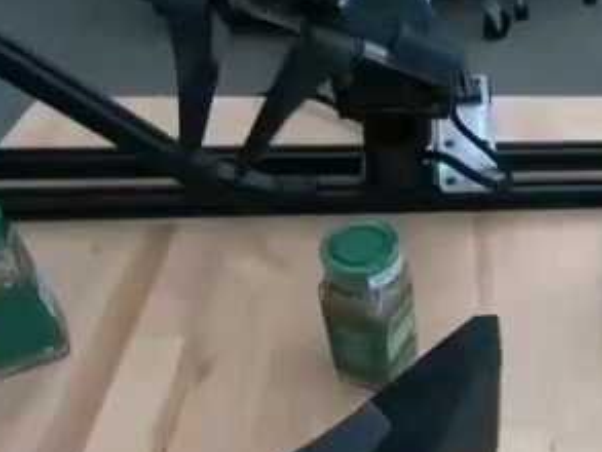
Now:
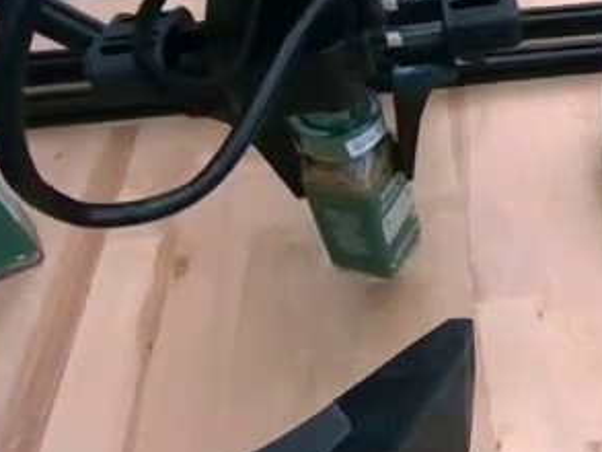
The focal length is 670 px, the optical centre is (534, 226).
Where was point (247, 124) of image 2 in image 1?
moved
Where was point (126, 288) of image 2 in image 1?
[146, 389]
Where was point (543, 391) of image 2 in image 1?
out of view
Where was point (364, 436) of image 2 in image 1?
on the gripper
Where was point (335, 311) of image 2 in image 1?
hidden
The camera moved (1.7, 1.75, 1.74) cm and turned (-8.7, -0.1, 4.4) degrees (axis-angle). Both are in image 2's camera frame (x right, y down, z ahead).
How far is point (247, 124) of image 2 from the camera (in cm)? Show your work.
Match in image 1: it moved, so can't triangulate
Depth by eye ~ 22.2 cm
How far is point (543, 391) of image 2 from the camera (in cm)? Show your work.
Match in image 1: out of view, so can't triangulate
Depth by eye ~ 37.1 cm
